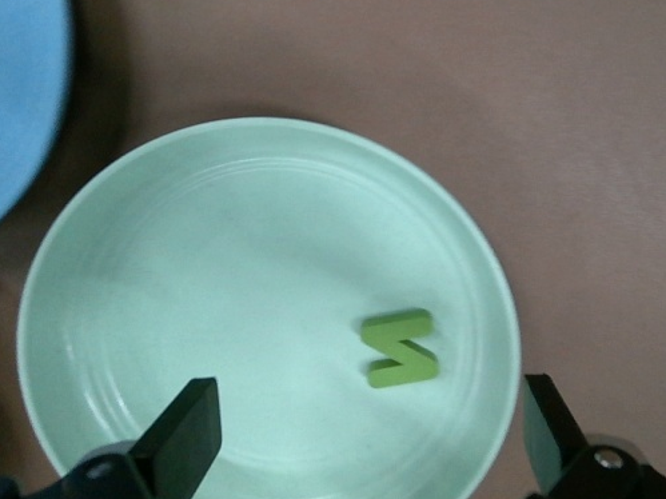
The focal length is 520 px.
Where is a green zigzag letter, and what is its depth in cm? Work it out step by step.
Pixel: (399, 350)
Endpoints: (394, 311), (405, 385)
Apparent size = √((405 - 394)² + (385 - 311)²) = 75 px
Real size ≈ 3.3 cm
Distance = focal length × real size / apparent size = 520 × 3.3 / 75 = 22.9 cm
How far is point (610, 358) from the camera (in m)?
0.24
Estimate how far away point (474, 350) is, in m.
0.22
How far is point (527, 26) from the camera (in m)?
0.22
